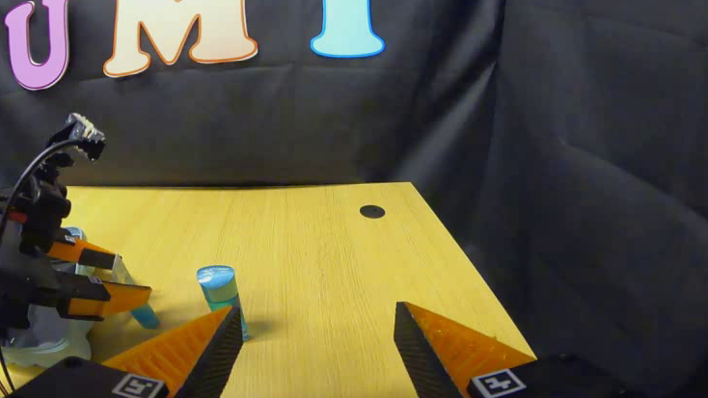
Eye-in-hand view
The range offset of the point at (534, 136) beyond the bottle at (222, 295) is 17.6 in.
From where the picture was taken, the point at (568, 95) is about 24.2 in away.
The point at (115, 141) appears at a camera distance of 24.0 in.
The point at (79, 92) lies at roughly 19.7 in from the camera.
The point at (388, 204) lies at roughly 28.9 in from the camera.
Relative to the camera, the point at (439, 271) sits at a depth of 20.3 in.
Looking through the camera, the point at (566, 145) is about 25.4 in away.
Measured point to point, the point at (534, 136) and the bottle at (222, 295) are 33.1 in apart.
